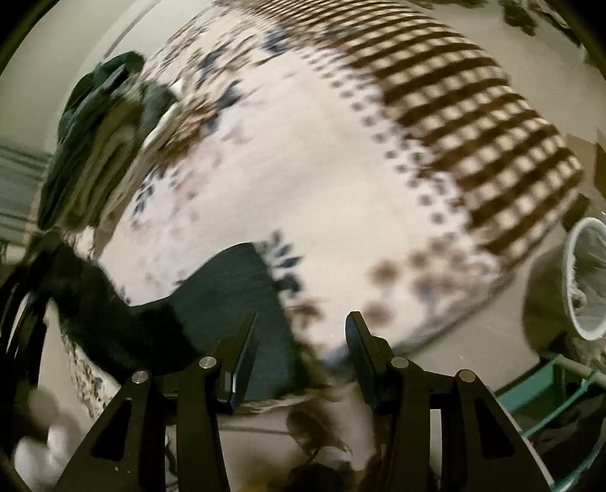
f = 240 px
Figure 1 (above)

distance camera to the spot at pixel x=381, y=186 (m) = 0.204
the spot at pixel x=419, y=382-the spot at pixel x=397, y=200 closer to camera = spot at pixel x=419, y=382
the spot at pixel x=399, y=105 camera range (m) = 0.196
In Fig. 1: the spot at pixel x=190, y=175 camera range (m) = 0.296
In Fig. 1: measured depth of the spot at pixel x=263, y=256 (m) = 0.242
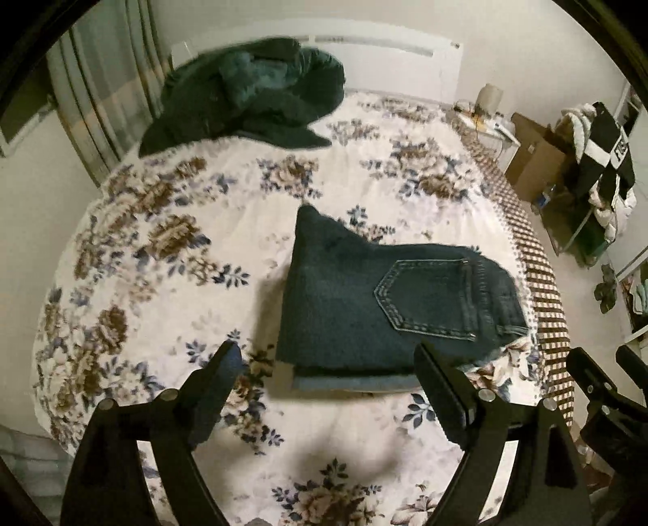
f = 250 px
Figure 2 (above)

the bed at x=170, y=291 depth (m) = 0.469
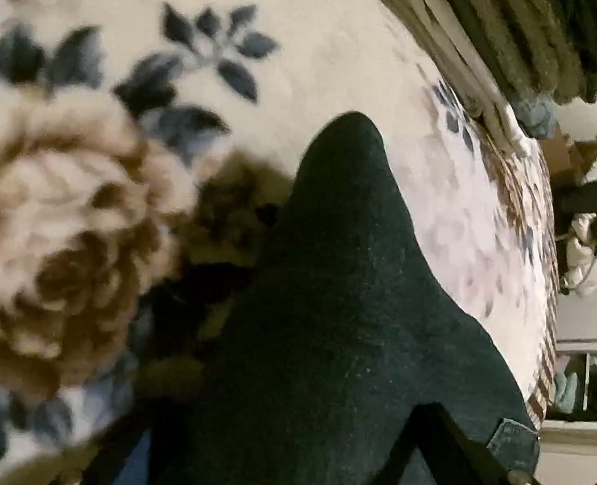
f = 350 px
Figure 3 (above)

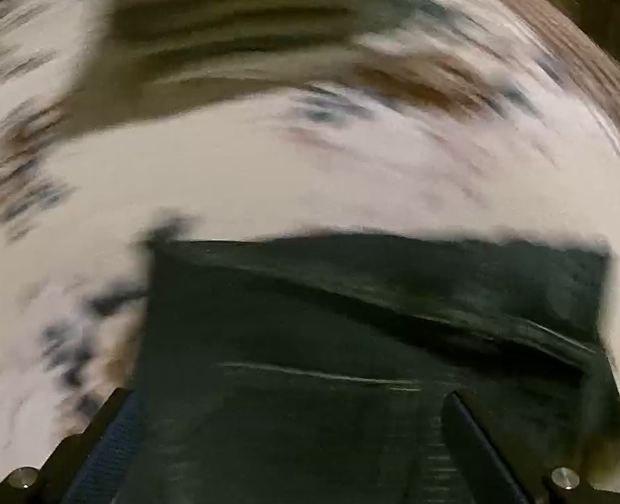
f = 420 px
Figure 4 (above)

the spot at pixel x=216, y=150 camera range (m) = 0.347
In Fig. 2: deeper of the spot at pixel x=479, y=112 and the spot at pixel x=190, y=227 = spot at pixel x=479, y=112
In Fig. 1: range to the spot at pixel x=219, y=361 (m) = 0.077
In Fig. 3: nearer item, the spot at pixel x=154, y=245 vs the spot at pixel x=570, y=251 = spot at pixel x=154, y=245
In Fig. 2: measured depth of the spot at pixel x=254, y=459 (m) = 0.327
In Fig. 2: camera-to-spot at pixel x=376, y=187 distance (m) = 0.633
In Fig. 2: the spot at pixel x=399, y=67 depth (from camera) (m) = 1.085
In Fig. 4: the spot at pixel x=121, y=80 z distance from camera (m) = 0.416
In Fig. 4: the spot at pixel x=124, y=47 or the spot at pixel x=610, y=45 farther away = spot at pixel x=610, y=45
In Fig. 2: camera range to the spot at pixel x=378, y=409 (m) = 0.370
